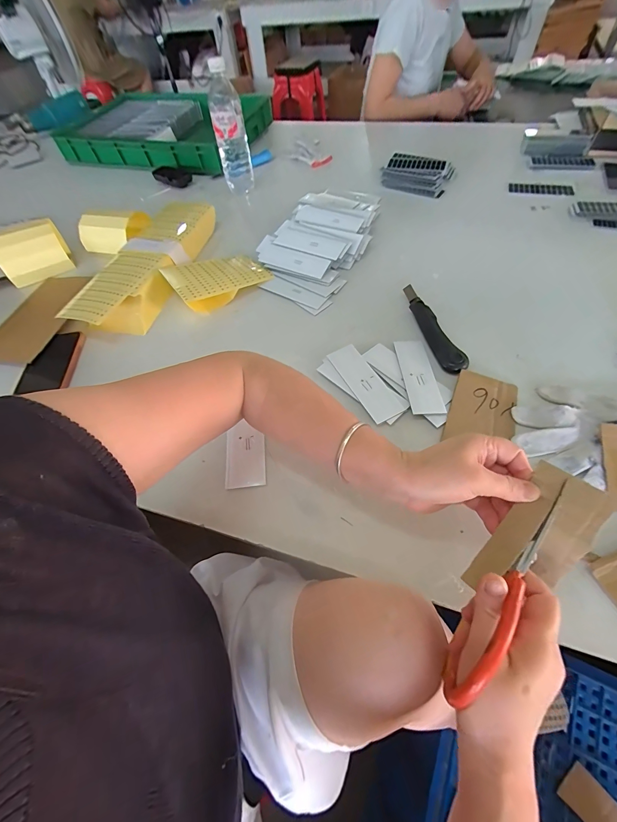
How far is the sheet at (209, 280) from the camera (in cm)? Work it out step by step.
Endpoints: (175, 292), (271, 273)
Physical size: about 17.8 cm
Size in pixels = sqrt((271 - 175)^2 + (292 - 273)^2) = 98 px
Focal length: about 320 px
Distance = focal length * physical size / size in pixels = 320 * 17.8 / 98 = 58.1 cm
